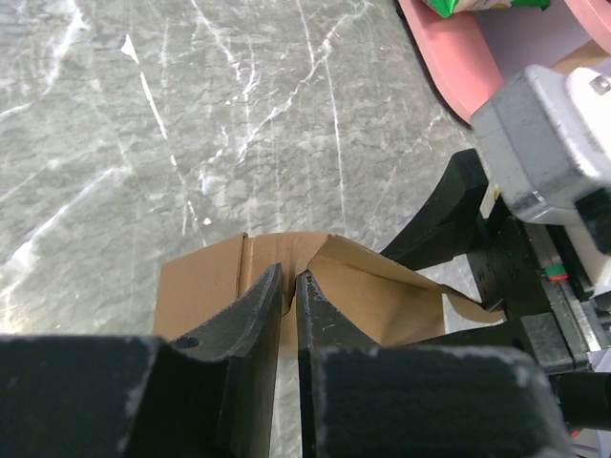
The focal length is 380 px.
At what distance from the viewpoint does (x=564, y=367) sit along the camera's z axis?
12.9 cm

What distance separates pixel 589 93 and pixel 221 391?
122 mm

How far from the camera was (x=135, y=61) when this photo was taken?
311 millimetres

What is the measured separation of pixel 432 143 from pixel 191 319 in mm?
428

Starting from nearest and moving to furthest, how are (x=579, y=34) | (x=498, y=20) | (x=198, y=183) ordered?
(x=198, y=183)
(x=579, y=34)
(x=498, y=20)

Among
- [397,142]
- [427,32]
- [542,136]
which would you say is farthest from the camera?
[427,32]

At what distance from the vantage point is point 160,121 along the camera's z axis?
306 mm

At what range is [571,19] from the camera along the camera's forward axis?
0.58m

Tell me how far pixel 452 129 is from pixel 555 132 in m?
0.48

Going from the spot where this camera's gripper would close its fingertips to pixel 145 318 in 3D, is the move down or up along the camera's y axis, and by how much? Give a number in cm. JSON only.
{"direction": "down", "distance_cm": 4.2}

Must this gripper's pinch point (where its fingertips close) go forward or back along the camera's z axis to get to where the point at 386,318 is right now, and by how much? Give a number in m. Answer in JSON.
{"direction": "forward", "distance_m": 0.071}

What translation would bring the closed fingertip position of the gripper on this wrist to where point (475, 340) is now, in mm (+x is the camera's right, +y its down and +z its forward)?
(82, 31, 16)

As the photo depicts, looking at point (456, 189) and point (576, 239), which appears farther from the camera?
point (456, 189)

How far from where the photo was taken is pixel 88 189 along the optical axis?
262 mm

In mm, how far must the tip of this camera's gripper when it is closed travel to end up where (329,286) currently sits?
60

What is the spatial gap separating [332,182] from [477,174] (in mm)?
227

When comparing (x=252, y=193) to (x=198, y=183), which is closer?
(x=198, y=183)

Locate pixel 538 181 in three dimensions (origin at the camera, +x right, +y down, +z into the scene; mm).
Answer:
(64, -14, 101)

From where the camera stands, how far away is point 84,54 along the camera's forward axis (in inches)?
11.41

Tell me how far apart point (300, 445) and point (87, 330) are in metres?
0.17

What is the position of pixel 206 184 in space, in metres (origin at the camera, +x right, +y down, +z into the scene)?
(-0.081, -0.039, 0.310)

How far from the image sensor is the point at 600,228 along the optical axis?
0.306 ft

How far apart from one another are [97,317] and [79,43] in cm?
21.4

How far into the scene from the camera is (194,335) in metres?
0.08

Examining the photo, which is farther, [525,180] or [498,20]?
[498,20]

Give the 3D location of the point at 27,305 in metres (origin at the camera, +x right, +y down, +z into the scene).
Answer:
(-0.168, 0.045, 0.224)

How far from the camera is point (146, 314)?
25.6 cm
